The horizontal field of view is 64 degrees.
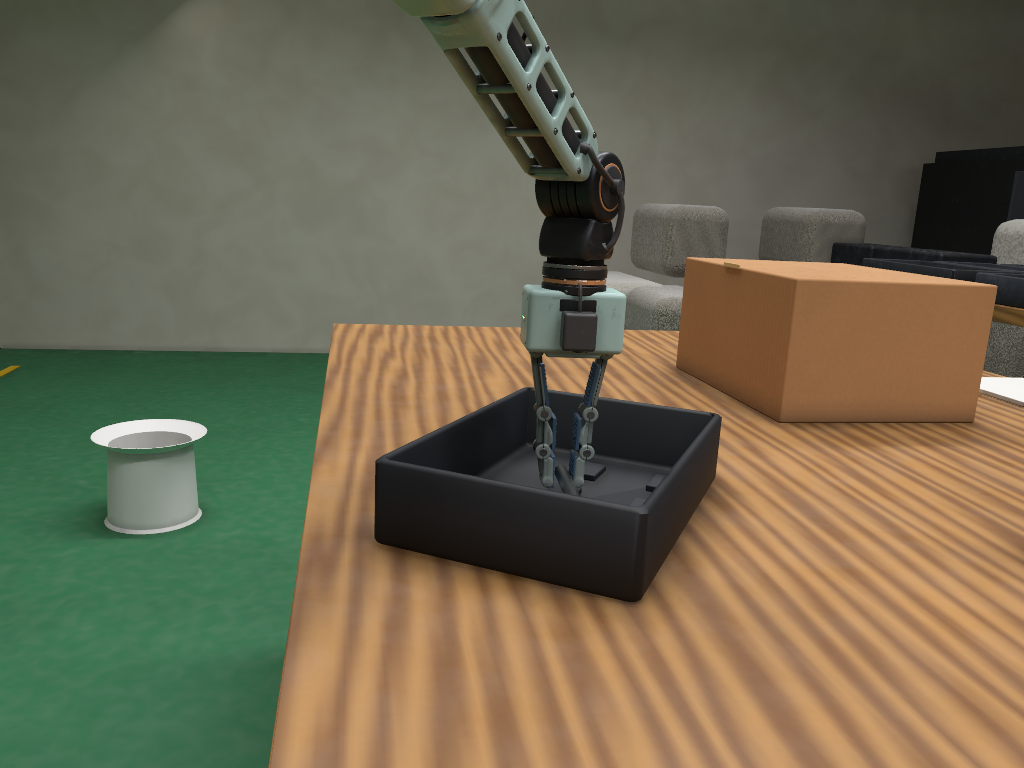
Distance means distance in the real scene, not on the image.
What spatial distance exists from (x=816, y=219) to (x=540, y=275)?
190.8 centimetres

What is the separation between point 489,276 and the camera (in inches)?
228.46

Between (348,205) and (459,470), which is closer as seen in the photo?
(459,470)

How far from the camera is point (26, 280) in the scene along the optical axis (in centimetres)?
526.0

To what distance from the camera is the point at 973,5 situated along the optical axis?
6.02 meters

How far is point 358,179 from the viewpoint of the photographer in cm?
549.7

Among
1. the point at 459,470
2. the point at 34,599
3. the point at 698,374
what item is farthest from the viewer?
the point at 34,599

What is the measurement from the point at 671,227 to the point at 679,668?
14.312 ft

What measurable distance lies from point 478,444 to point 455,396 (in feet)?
1.34

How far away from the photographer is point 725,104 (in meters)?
5.84

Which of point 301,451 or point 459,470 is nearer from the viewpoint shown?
point 459,470

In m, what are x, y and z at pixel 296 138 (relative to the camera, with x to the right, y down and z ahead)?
(-1.399, -1.594, 5.370)

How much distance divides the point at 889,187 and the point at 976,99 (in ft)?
2.99

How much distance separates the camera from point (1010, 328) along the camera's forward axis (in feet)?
12.91

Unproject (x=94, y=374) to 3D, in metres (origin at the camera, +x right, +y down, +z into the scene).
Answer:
(-2.395, -0.054, 4.744)

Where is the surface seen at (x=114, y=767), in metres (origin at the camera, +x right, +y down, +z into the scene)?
(-0.756, 0.730, 1.574)

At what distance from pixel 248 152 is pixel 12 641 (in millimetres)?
3994

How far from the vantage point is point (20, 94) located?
5026 mm

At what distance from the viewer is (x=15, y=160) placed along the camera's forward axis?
5.10 meters

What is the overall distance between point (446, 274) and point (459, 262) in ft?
0.40

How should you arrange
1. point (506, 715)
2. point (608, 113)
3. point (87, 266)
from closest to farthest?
point (506, 715), point (87, 266), point (608, 113)

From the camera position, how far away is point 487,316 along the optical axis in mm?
5863

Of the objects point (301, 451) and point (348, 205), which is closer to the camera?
point (301, 451)
